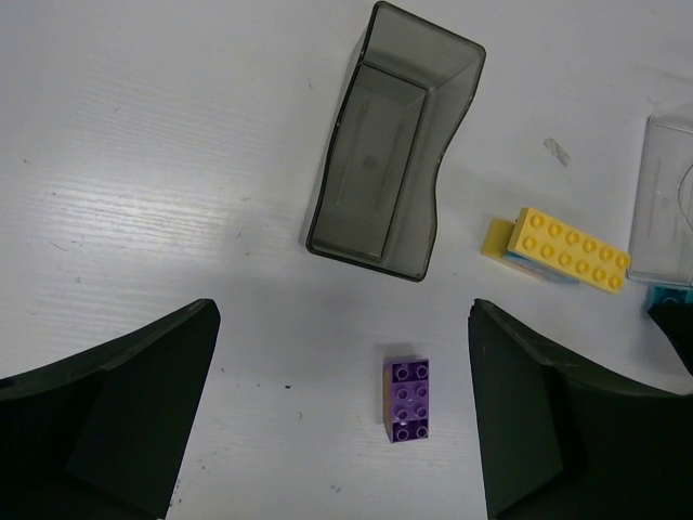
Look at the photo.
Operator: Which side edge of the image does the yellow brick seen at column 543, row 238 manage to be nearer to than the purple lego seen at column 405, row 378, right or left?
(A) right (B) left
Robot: A
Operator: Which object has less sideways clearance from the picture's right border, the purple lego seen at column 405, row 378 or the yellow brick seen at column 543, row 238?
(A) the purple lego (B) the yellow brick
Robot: B
